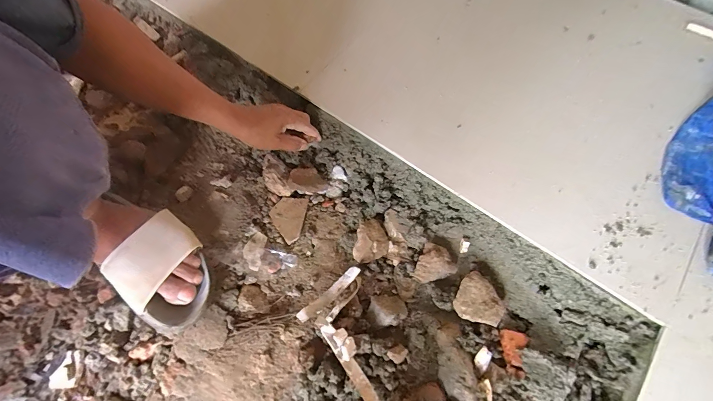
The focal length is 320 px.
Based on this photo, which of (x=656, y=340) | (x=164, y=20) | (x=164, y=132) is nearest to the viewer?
(x=656, y=340)

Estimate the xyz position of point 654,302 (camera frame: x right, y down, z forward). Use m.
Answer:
(0.373, 0.127, 0.400)

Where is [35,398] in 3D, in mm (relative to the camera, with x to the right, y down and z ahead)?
(-433, 266, 431)

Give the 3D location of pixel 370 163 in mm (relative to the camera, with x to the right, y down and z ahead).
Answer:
(23, -59, 514)

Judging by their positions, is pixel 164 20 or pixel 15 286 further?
pixel 164 20

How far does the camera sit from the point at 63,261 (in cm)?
16.8

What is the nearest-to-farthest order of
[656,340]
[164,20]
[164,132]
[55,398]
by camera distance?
[656,340] → [55,398] → [164,132] → [164,20]

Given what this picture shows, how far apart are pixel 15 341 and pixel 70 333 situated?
0.087 m

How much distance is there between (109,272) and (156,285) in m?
0.061

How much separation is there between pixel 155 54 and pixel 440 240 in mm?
453

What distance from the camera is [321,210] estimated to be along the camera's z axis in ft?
1.669

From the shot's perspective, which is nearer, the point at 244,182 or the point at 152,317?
the point at 152,317

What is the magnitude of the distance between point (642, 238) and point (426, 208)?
286mm

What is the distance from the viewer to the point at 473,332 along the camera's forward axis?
43.1 cm

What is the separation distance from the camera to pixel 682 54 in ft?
1.785

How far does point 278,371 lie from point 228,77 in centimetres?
48.1

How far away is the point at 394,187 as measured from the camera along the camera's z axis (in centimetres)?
51.7

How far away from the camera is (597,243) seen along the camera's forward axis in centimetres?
42.6

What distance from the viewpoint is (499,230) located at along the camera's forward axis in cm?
45.5

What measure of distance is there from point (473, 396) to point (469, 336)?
0.220ft

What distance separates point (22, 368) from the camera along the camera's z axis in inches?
17.59

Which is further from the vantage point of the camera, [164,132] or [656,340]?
[164,132]

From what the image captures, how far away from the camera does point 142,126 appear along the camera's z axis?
1.774 feet
